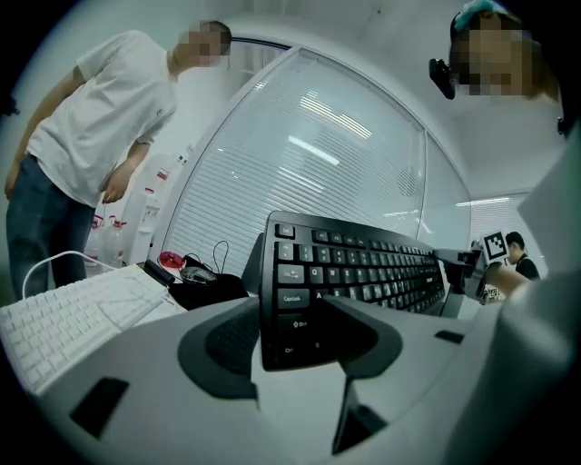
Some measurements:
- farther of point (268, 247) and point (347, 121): point (347, 121)
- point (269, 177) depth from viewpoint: 512 mm
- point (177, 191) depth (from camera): 433 mm
